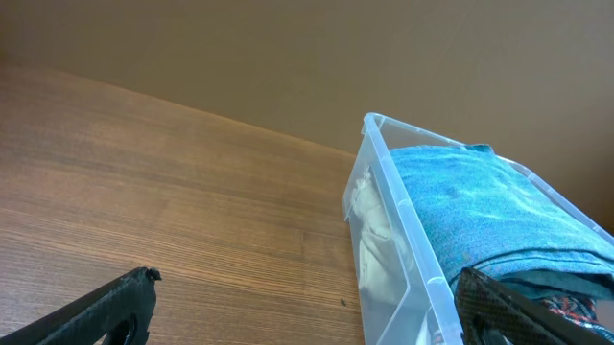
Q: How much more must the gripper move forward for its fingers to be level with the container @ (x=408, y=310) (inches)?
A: 3.1 in.
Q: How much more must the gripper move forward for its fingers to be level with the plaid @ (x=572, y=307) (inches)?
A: 4.1 in.
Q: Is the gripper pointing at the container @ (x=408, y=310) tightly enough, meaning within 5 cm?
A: No.
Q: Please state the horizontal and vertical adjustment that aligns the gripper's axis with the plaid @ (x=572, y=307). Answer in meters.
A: Right by 0.211 m and down by 0.131 m.
